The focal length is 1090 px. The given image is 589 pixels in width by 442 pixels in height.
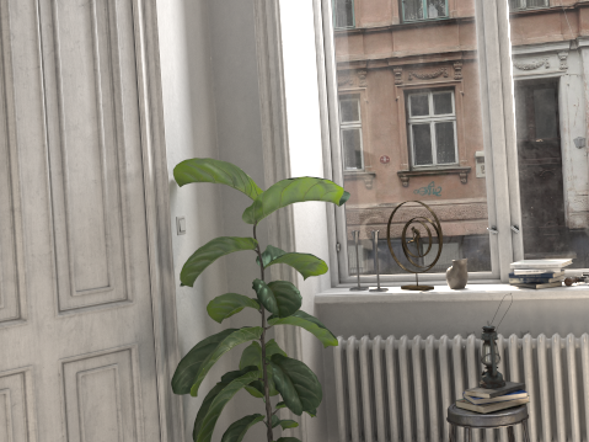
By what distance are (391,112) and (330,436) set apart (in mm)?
1611

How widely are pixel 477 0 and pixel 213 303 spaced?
1913mm

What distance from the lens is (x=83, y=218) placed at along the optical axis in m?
4.32

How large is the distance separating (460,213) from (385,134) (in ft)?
1.77

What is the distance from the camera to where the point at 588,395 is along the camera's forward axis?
4.73 meters

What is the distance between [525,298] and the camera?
4.91m

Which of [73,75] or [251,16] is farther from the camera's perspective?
[251,16]

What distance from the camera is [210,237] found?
5.07m

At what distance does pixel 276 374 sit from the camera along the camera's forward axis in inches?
176

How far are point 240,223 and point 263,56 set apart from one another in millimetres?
792

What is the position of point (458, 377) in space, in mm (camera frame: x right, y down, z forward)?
(738, 702, 4931)

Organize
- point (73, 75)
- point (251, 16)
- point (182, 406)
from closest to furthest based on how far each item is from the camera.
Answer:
1. point (73, 75)
2. point (182, 406)
3. point (251, 16)

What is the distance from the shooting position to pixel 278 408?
466 cm

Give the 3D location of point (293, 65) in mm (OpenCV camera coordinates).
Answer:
(-6, -733, 5132)

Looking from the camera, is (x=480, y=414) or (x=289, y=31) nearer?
(x=480, y=414)

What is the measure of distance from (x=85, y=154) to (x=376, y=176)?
1.65m

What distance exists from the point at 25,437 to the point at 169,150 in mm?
1324

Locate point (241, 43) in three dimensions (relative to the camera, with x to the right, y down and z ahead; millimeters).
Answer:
(-247, -829, 5083)

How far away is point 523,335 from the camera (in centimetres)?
499

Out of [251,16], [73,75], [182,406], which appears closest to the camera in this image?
[73,75]

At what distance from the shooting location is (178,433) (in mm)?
4634

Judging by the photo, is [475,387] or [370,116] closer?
[475,387]

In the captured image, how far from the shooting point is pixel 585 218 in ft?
16.7
